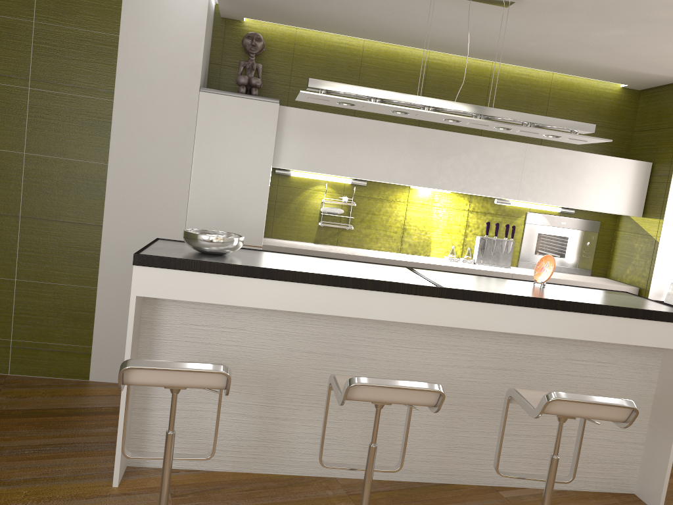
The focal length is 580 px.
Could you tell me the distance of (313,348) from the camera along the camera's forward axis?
3.05 m

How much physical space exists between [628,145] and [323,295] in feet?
11.2

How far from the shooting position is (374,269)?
3.25 metres

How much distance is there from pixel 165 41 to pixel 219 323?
2005 mm

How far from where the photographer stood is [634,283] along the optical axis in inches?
182

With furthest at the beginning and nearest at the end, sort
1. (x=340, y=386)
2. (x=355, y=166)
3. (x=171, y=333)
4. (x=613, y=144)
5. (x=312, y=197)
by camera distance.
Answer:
1. (x=613, y=144)
2. (x=312, y=197)
3. (x=355, y=166)
4. (x=171, y=333)
5. (x=340, y=386)

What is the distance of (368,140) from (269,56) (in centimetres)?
99

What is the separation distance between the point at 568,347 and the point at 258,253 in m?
1.81

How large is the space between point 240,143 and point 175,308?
4.84 ft

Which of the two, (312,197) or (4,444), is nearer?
(4,444)

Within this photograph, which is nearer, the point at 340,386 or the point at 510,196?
the point at 340,386

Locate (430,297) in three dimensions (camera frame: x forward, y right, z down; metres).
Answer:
(2.89, 0.46, 0.22)

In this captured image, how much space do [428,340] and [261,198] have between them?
1.60 meters

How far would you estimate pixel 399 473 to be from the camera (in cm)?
322

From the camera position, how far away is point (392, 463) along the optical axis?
10.5 ft

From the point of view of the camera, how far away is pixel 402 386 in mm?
2227

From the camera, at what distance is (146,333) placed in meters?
2.92

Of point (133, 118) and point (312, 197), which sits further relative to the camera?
point (312, 197)

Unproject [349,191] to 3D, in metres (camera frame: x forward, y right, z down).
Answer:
(4.59, 0.10, -0.48)

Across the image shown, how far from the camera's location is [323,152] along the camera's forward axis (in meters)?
4.19

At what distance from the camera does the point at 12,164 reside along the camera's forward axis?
378cm

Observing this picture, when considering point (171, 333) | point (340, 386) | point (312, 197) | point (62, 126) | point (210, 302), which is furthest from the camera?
point (312, 197)

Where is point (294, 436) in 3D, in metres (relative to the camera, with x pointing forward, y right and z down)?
(3.10, -0.22, 0.98)
